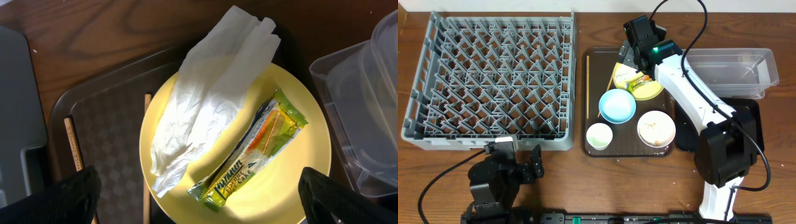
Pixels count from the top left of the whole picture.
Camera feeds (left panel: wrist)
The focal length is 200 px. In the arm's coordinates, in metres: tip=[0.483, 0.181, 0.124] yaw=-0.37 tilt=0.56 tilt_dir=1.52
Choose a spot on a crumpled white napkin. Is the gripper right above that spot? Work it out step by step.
Crumpled white napkin: at (205, 107)
Where the gripper would land: (220, 155)
Gap right in the image ~ -0.012 m
Gap up in the image ~ 0.050 m
Image right, in the arm's axes = (cos(yaw), sin(yaw)) = (cos(-0.37), sin(-0.37)) = (0.932, -0.362)
Image up, in the arm's axes = (-sin(yaw), cos(yaw)) = (0.362, 0.932)
Move = gap right * image right + gap up * image up = -0.012 * (0.932, -0.362) + 0.050 * (0.362, 0.932) = (0.007, 0.051) m
New position = tip + move = (0.483, 0.181) + (0.007, 0.051) = (0.490, 0.232) m
Distance to move = sqrt(0.007**2 + 0.051**2) = 0.051 m
Lined up (within 0.02 m)? 0.051 >= 0.02, so no
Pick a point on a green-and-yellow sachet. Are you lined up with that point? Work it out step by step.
Green-and-yellow sachet: at (255, 152)
Where the gripper would land: (220, 155)
Gap right in the image ~ 0.036 m
Gap up in the image ~ 0.005 m
Image right, in the arm's axes = (cos(yaw), sin(yaw)) = (cos(-0.37), sin(-0.37)) = (0.932, -0.362)
Image up, in the arm's axes = (-sin(yaw), cos(yaw)) = (0.362, 0.932)
Move = gap right * image right + gap up * image up = 0.036 * (0.932, -0.362) + 0.005 * (0.362, 0.932) = (0.035, -0.008) m
New position = tip + move = (0.483, 0.181) + (0.035, -0.008) = (0.518, 0.173) m
Distance to move = sqrt(0.035**2 + (-0.008)**2) = 0.036 m
Lined up (within 0.02 m)? 0.036 >= 0.02, so no
